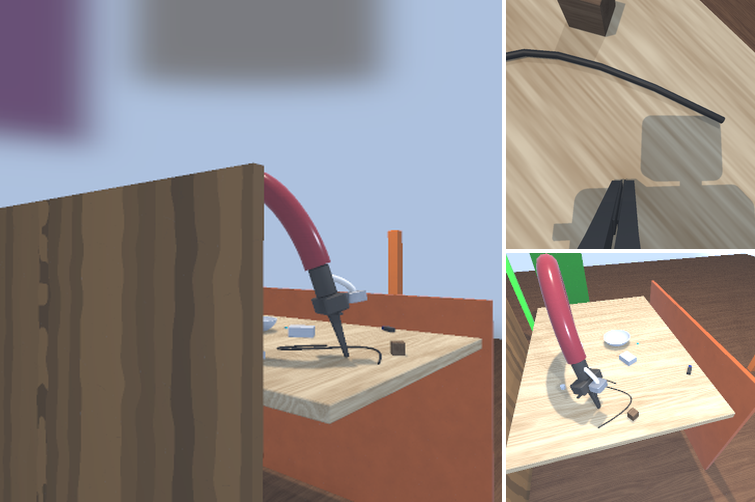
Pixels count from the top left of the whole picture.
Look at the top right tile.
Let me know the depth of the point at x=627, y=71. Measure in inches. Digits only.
5.2
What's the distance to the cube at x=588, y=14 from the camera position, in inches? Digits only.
4.6
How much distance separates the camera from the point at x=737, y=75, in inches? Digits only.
5.2
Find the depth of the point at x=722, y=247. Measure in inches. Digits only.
4.4
